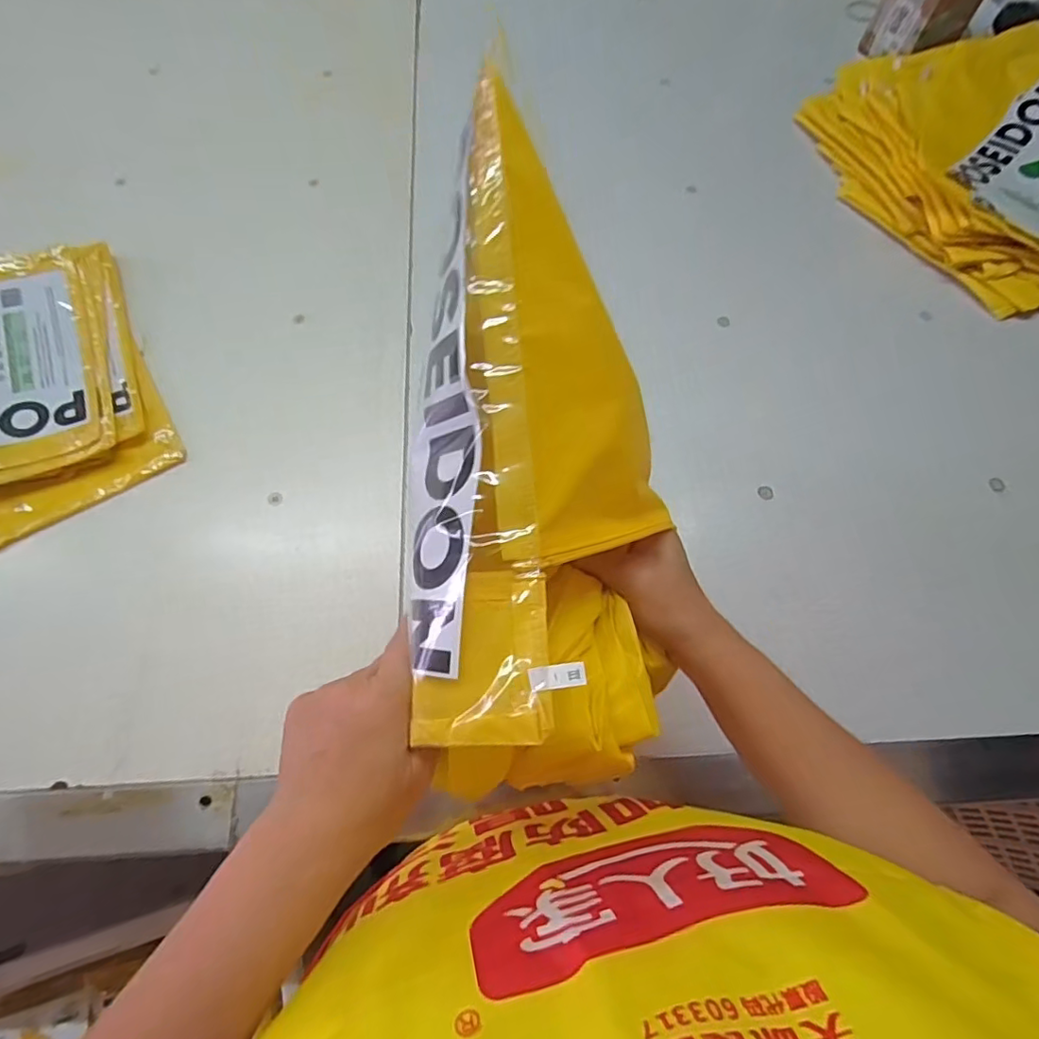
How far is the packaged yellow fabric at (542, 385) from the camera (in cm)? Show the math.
Endpoints: (496, 64), (496, 790)
True span ≈ 39.1 cm
Span in the image = 790 − 64 = 726 px
Focal length ≈ 570 px
Distance = focal length × true span / span in the image = 570 × 39.1 / 726 = 30.7 cm
